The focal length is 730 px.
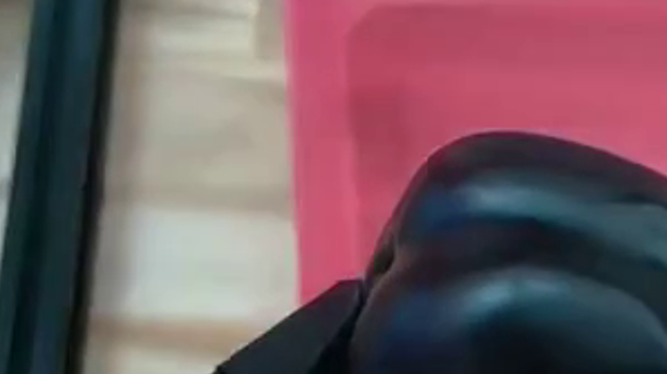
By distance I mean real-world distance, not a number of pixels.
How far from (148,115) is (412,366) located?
0.205 m

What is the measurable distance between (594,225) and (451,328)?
2.1 centimetres

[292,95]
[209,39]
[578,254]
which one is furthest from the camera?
[209,39]

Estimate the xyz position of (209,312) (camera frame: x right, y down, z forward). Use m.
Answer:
(-0.039, 0.041, 0.248)

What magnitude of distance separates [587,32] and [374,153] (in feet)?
0.287

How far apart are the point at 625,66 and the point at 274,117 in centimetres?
12.5

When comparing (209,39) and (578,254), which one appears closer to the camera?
(578,254)

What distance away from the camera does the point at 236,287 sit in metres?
0.249

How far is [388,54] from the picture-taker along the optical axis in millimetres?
256

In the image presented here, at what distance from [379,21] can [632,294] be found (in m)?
0.198

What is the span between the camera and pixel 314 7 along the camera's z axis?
238mm

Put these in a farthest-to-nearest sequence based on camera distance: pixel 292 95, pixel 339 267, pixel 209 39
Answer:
pixel 209 39 → pixel 339 267 → pixel 292 95

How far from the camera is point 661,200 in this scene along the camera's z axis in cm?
8.2

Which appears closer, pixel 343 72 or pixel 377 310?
pixel 377 310

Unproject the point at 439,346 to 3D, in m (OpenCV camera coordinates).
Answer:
(0.011, 0.016, 0.074)

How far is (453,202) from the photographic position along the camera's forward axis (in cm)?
8.7

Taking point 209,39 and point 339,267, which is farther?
point 209,39

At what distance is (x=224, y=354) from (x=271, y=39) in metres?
0.108

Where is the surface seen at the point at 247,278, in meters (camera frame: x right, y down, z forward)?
(-0.027, 0.030, 0.248)

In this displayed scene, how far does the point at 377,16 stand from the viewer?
0.257m

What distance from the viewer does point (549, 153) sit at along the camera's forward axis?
9.0 cm

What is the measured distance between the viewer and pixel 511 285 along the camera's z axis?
73 mm

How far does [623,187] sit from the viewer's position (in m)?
0.084
